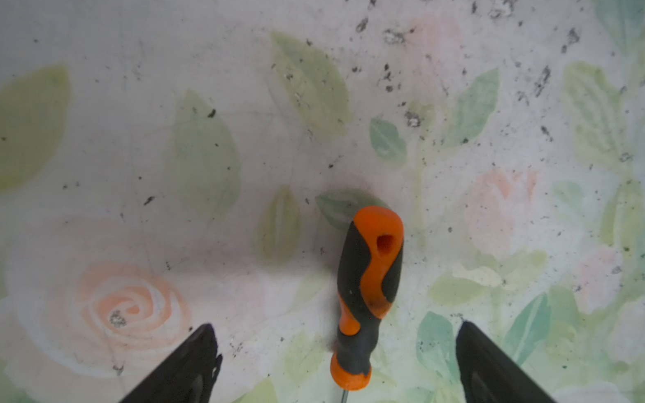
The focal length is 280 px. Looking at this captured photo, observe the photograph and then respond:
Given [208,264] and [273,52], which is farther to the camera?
[208,264]

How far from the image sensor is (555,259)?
0.462 feet

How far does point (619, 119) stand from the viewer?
0.123 meters

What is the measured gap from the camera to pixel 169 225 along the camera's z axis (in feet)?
0.397

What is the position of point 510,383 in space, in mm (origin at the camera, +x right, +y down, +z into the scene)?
(47, 42, 68)

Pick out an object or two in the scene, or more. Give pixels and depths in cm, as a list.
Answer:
- screwdriver (370, 283): 10.8 cm

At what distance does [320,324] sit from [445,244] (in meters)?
0.071

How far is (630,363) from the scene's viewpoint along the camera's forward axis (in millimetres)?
166

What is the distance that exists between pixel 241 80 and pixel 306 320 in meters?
0.105

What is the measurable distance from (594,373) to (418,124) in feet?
0.610

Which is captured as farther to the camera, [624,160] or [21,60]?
[624,160]

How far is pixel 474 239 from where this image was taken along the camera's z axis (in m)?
0.134

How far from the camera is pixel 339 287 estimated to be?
0.383 feet

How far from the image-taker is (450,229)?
132 millimetres

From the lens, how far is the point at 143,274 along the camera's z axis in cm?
12.6

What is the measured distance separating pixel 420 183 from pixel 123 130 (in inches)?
4.84

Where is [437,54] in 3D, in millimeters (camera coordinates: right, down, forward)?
(48, -57, 110)

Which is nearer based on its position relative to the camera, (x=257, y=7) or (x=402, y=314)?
(x=257, y=7)
